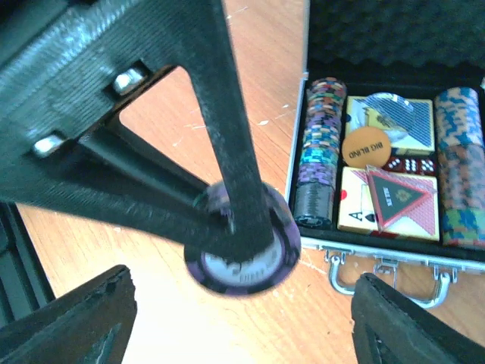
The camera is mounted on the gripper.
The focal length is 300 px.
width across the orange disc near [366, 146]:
0.049 m
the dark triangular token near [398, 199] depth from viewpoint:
0.288 m
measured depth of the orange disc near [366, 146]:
0.314 m
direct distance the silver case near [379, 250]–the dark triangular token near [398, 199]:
0.055 m
